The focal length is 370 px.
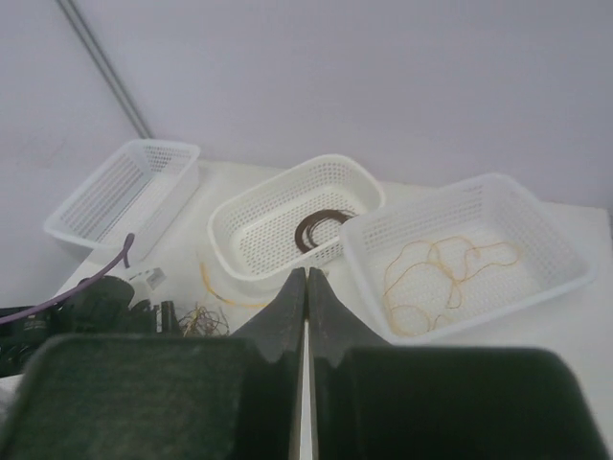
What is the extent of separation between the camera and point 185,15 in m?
0.751

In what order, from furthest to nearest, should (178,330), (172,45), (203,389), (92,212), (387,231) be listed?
(92,212) → (172,45) → (387,231) → (178,330) → (203,389)

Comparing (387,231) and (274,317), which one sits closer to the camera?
(274,317)

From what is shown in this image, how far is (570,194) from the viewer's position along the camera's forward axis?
75.6 centimetres

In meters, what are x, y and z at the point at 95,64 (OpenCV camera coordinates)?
(-0.533, -0.414, 0.917)

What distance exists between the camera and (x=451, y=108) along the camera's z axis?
0.704 meters

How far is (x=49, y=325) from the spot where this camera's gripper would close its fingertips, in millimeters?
465

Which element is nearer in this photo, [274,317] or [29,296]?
[274,317]

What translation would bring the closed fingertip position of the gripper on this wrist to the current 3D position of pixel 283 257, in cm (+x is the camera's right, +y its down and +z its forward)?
(-5.2, 3.8, 65.3)

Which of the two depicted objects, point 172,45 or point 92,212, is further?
point 92,212

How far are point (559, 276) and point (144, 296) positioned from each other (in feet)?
2.244

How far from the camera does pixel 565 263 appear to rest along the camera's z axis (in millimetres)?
608

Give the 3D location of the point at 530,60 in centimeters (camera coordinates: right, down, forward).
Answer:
(35.6, -27.4, 59.5)

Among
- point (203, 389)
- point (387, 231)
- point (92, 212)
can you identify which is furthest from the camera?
point (92, 212)

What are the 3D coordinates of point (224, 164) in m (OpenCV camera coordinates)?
(-0.241, -0.191, 1.062)

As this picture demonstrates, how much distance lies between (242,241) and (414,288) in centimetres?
39.2

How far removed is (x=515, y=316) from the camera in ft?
2.125

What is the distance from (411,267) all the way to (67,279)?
0.857m

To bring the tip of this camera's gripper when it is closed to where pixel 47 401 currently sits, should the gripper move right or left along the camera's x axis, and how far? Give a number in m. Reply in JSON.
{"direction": "left", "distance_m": 0.020}

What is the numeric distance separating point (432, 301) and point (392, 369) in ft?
2.240

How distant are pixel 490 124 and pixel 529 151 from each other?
97 millimetres

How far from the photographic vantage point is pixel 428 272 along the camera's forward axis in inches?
27.94

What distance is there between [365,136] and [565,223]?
449mm

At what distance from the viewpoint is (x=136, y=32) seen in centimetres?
82.4

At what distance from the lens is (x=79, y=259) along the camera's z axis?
0.973m

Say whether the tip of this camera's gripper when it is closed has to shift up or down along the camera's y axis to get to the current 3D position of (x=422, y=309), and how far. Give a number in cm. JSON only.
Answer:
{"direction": "down", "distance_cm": 12.1}

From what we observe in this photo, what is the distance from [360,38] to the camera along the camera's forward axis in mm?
665
